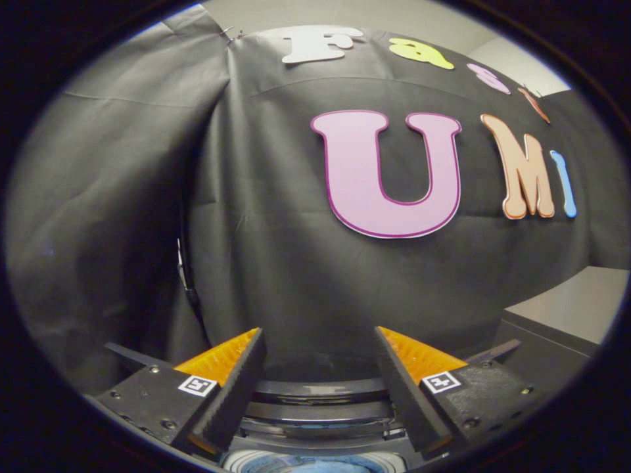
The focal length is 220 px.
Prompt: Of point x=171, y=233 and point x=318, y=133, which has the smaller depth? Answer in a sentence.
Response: Point x=171, y=233 is nearer the lens.

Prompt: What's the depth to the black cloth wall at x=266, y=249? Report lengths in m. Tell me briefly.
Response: Maybe 0.398 m.

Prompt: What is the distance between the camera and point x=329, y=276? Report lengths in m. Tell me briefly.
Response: About 0.395 m.

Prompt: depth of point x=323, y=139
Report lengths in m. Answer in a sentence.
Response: It's roughly 0.386 m from the lens.

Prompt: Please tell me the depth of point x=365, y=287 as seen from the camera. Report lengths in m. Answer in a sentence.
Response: It's about 0.388 m away.

